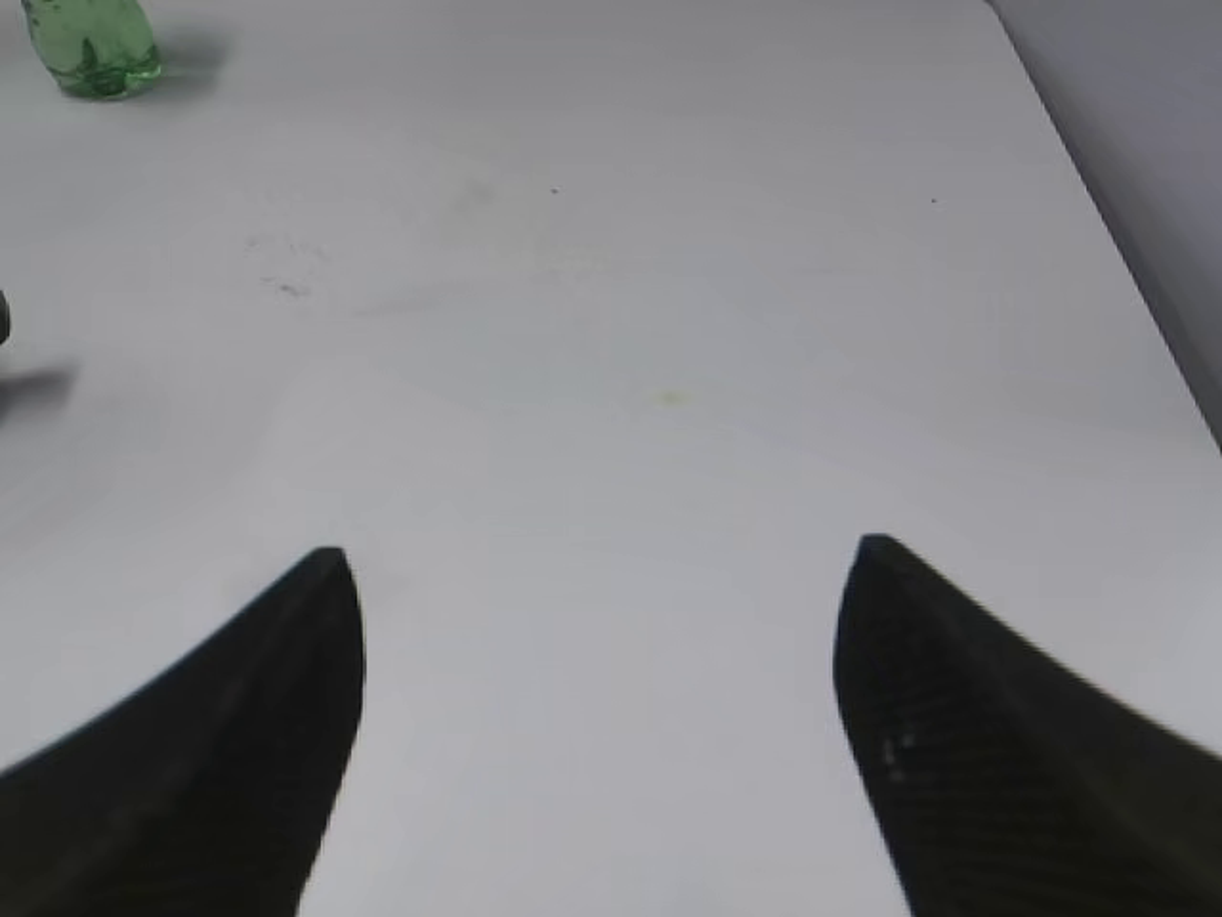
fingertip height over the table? The tips are 200 millimetres up.
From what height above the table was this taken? It's 311 millimetres up.
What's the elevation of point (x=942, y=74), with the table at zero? Its height is 0 millimetres.
